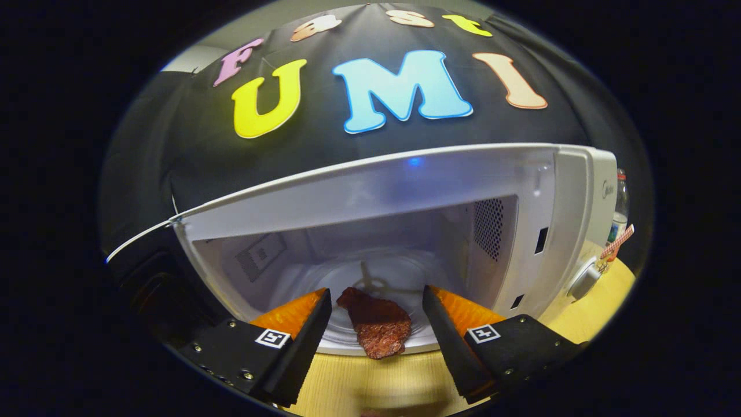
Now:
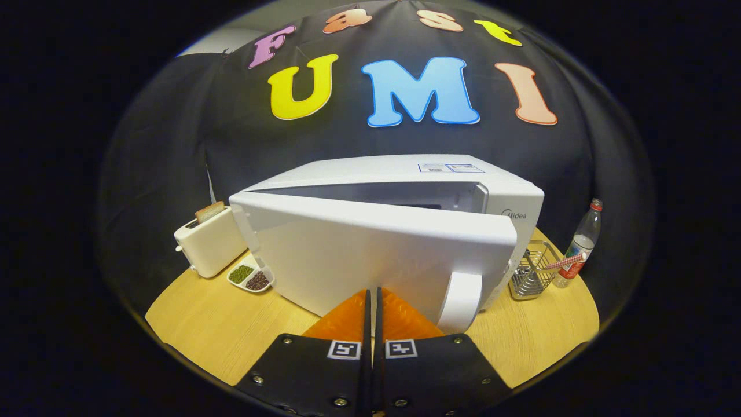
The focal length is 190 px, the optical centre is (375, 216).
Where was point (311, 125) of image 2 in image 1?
[280, 141]
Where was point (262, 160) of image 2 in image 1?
[228, 187]
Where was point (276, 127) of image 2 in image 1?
[241, 148]
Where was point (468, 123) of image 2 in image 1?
[461, 116]
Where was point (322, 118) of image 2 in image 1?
[291, 131]
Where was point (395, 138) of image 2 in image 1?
[379, 143]
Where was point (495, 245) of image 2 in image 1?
moved
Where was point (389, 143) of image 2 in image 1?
[374, 150]
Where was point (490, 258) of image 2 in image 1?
moved
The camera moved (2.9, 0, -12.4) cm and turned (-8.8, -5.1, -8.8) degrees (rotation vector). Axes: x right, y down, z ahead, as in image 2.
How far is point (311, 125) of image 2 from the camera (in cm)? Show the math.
Match in image 1: (280, 141)
Lens distortion: too large to triangulate
Estimated depth ≈ 55.6 cm
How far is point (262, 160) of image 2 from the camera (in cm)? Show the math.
Match in image 1: (228, 187)
Lens distortion: too large to triangulate
Estimated depth ≈ 62.4 cm
